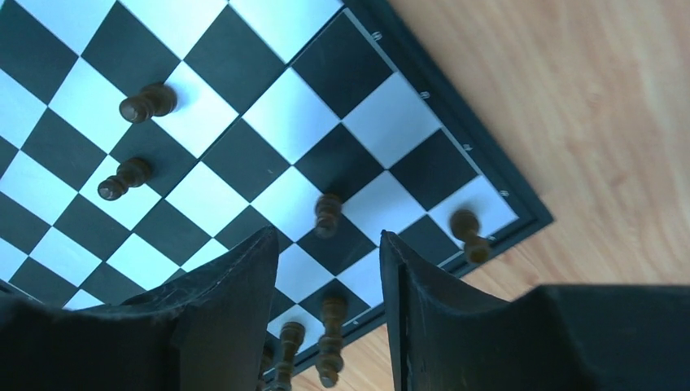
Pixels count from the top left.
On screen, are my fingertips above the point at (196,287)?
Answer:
Yep.
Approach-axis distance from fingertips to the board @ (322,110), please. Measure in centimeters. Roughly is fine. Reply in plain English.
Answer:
The board is 6 cm ahead.
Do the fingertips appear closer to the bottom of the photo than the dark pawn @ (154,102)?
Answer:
Yep.
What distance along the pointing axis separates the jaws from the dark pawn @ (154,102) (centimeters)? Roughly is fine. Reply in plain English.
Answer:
That'd be 5 cm.
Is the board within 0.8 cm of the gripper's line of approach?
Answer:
nope
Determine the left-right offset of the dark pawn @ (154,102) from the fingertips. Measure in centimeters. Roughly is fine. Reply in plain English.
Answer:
Should be 8 cm to the left.
